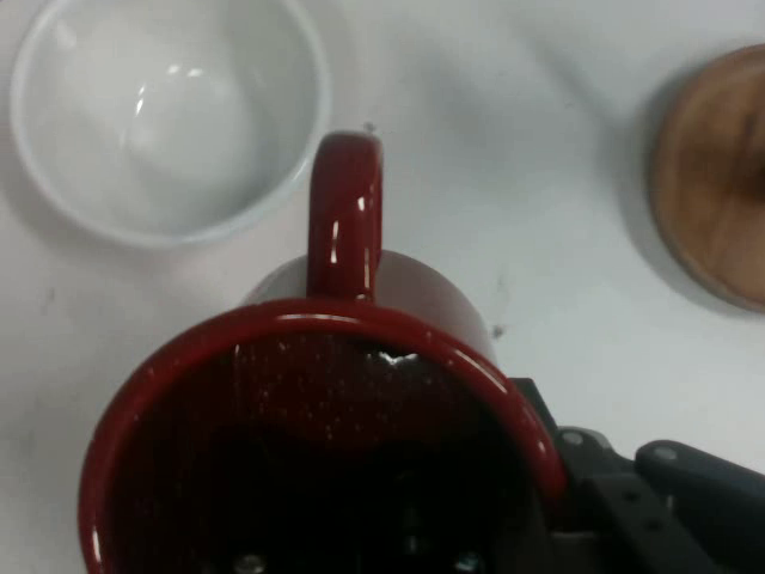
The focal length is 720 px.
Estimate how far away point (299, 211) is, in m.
0.380
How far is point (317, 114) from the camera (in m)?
0.353
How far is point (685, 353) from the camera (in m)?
0.375
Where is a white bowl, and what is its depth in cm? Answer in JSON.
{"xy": [166, 115], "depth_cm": 37.7}
